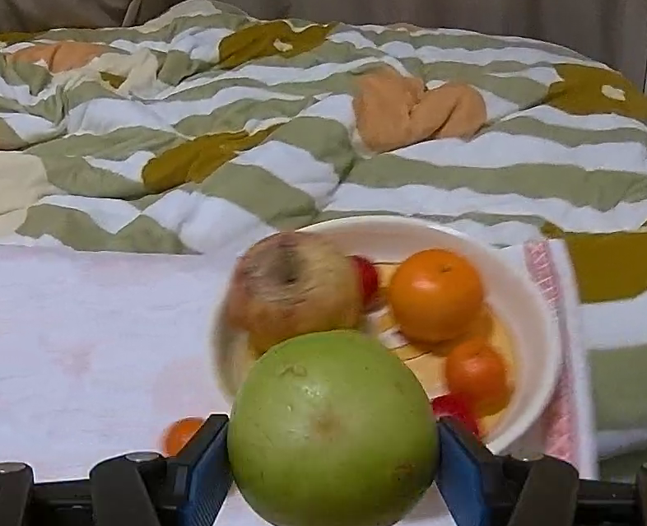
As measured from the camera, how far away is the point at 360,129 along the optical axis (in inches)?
34.96

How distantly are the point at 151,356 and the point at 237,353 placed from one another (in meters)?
0.062

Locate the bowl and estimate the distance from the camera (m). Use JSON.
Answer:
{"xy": [536, 337], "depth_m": 0.341}

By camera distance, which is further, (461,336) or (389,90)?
(389,90)

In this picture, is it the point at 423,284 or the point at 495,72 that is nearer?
the point at 423,284

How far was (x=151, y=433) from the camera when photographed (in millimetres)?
332

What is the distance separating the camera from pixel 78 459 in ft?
1.045

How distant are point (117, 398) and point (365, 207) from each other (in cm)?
51.5

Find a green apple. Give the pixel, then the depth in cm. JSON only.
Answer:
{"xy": [334, 433], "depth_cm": 11.4}

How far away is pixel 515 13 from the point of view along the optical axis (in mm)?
1344

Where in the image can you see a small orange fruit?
[183,435]

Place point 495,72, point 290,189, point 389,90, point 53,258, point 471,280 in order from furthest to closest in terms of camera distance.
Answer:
point 495,72 → point 389,90 → point 290,189 → point 53,258 → point 471,280

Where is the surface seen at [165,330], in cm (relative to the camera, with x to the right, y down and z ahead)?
(-10.4, 4.4, 39.4)

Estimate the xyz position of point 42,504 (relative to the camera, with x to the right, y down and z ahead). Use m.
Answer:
(-0.045, 0.038, 0.086)

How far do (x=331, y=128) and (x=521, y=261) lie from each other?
1.576 ft

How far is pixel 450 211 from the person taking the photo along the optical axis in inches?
30.85

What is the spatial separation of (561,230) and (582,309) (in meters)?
0.234

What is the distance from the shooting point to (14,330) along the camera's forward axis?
15.66 inches

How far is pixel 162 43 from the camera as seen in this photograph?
1.243 metres

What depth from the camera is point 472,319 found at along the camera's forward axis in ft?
1.138
